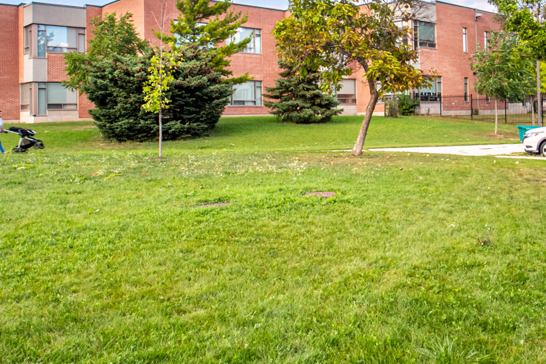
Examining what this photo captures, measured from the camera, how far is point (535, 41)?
1199 centimetres

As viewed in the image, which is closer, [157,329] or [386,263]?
[157,329]

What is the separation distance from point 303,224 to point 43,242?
294 cm

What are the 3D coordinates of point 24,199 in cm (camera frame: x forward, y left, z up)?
(916, 373, -20)

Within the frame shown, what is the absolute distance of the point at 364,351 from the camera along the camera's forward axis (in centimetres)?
379

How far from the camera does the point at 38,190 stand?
997cm

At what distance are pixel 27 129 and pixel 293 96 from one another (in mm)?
14112

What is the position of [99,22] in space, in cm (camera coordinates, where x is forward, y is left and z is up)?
(3055, 925, 874)

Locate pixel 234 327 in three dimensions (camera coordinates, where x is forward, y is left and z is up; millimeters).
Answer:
(4206, 242, -1009)

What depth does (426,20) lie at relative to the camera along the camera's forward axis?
126 ft

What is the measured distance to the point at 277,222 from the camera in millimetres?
7352

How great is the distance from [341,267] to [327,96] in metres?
26.2

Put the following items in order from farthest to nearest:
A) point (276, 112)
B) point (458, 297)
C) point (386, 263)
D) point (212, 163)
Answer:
point (276, 112)
point (212, 163)
point (386, 263)
point (458, 297)

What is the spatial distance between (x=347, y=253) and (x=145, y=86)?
11.5m

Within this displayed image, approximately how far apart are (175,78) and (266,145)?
4.80 meters

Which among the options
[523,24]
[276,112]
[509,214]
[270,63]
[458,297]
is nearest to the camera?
[458,297]

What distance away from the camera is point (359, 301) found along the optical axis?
4629 mm

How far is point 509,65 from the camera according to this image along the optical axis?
2563 centimetres

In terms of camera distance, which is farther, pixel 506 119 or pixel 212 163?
pixel 506 119

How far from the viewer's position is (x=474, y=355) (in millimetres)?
3651

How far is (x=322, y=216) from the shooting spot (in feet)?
25.1

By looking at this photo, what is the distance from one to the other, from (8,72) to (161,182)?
37088 mm

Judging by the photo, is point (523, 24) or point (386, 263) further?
point (523, 24)
